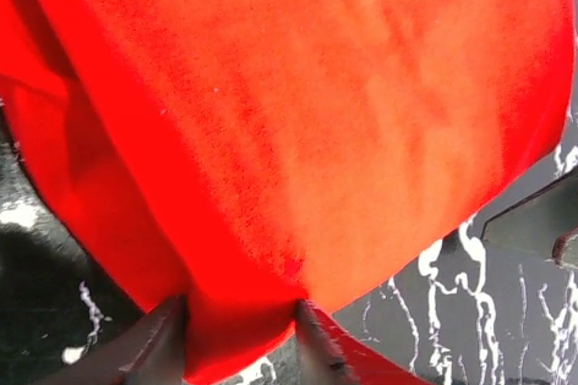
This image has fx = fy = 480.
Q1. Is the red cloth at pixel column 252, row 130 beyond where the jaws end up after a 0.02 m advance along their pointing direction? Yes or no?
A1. yes

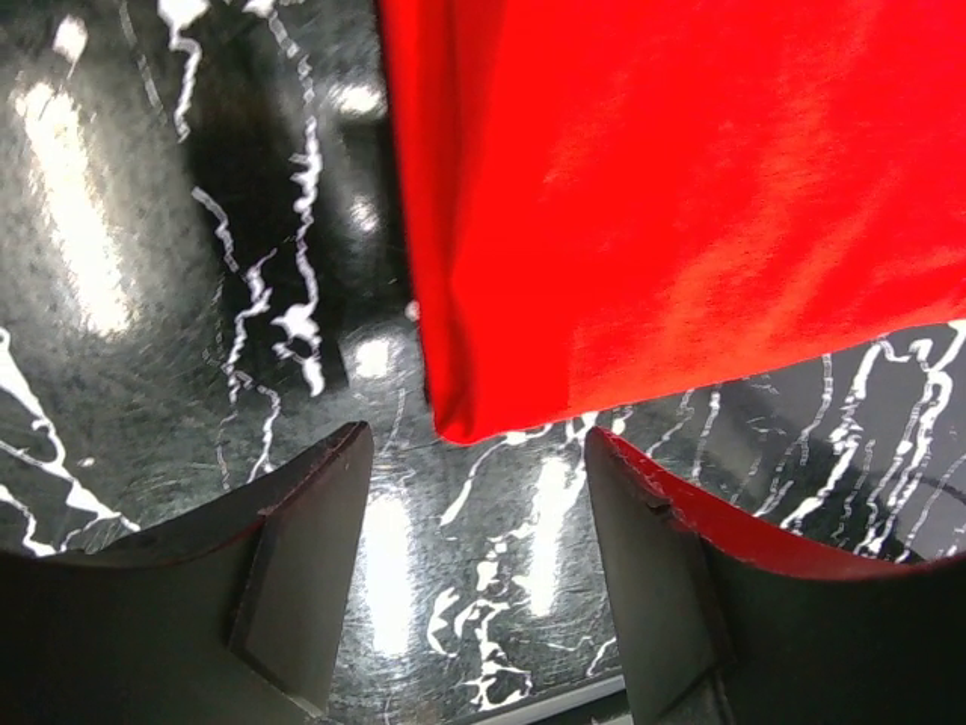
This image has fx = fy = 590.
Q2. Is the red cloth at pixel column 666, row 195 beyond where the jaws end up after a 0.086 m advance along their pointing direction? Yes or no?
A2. no

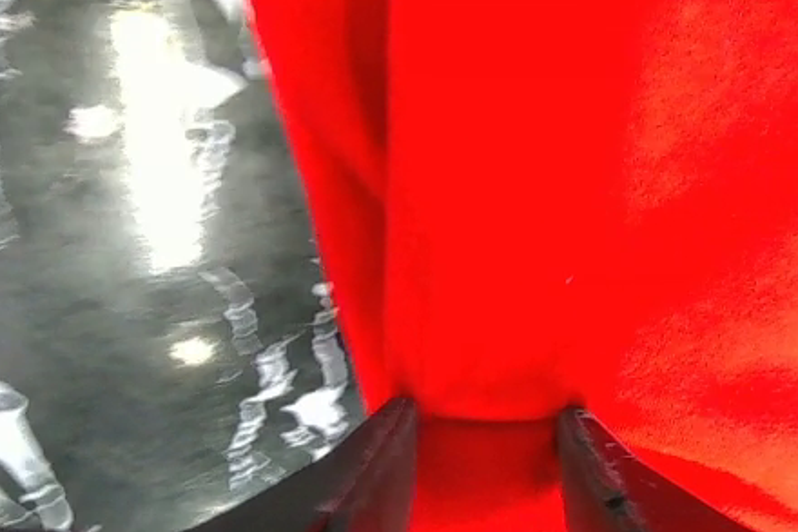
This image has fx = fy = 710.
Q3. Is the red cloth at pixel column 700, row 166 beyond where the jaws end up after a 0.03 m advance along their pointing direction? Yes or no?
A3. no

